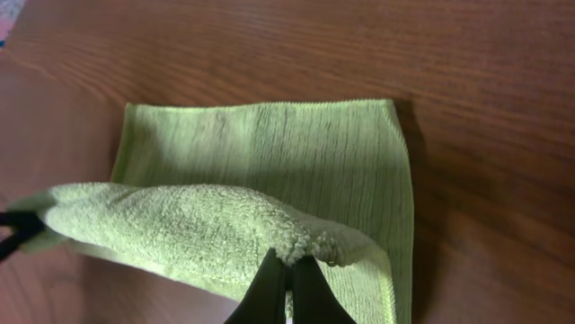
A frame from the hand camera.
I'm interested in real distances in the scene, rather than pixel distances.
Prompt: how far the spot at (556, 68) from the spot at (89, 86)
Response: 48.2cm

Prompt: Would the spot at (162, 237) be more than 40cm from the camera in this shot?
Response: no

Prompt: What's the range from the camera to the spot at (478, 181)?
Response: 16.7cm

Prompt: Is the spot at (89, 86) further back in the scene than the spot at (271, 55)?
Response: yes

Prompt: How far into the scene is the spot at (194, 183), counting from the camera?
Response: 26.1cm

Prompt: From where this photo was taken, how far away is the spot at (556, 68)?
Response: 16.2cm

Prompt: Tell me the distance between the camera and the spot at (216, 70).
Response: 28.7cm

